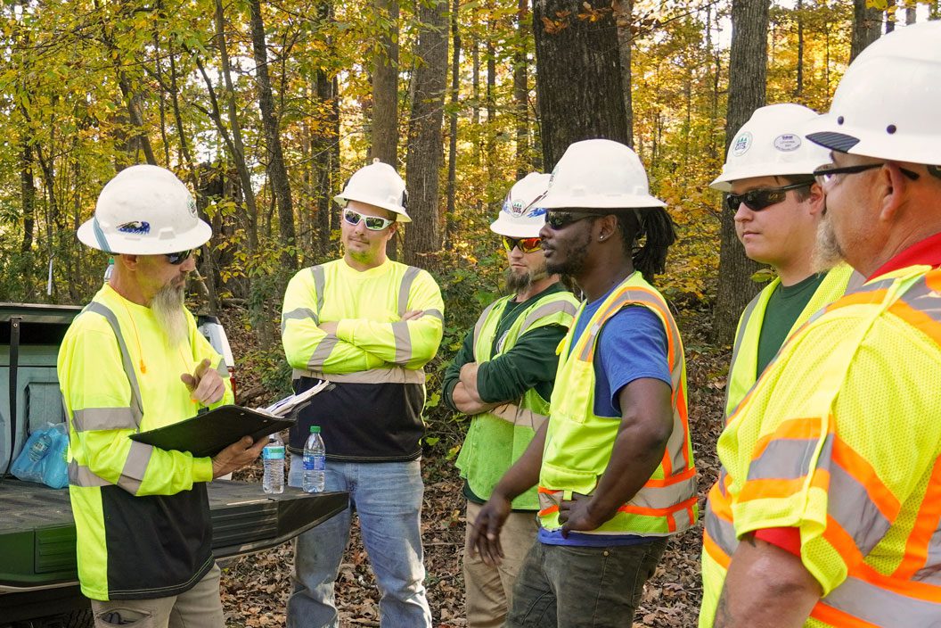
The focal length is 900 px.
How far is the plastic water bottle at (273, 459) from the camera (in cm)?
519.1
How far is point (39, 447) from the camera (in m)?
5.312
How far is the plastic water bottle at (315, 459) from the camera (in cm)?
495.3
